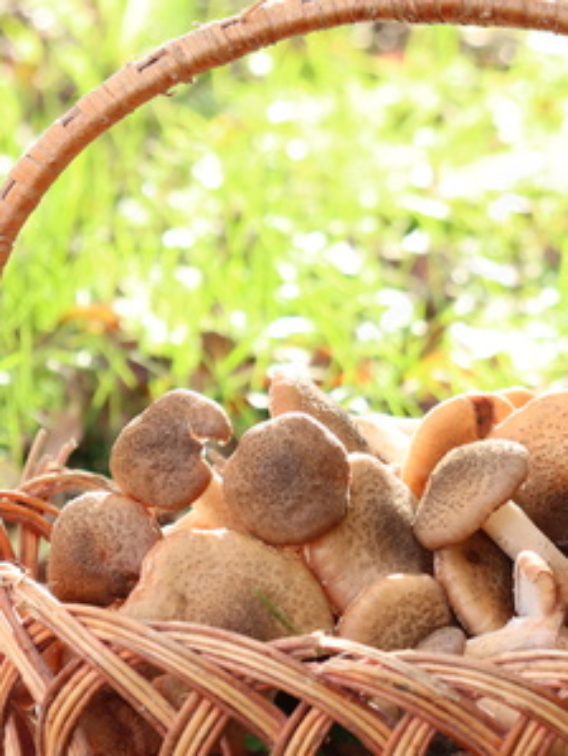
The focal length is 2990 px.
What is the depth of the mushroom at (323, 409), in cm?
111.0
